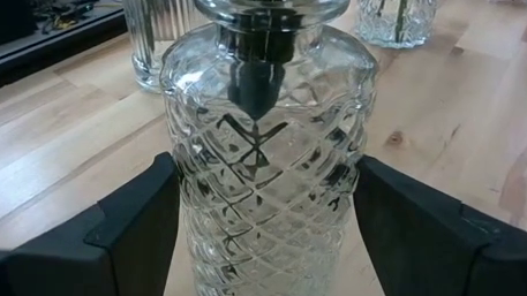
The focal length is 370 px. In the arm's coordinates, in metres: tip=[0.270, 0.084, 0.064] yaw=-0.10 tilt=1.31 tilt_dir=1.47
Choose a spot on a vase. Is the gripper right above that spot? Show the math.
Vase: at (268, 74)
Going straight down, the gripper lands at: (268, 172)
Error right in the picture ≈ -0.001 m
Error up in the picture ≈ -0.006 m (as if seen from straight overhead; perspective puts the point's pixel above the landing spot)
Picture right, in the arm's axes = (cos(yaw), sin(yaw)) = (cos(-0.10), sin(-0.10)) = (0.995, -0.100)
Picture up, in the arm's axes = (-sin(yaw), cos(yaw)) = (0.100, 0.995)
Move = error right × picture right + error up × picture up = -0.001 × (0.995, -0.100) + (-0.006) × (0.100, 0.995) = (-0.002, -0.006) m
Target = tip + move = (0.270, 0.084) + (-0.002, -0.006) = (0.268, 0.078) m
Distance to move = √((-0.002)² + (-0.006)²) = 0.006 m
Lined up (within 0.02 m)? 0.006 < 0.02, so yes
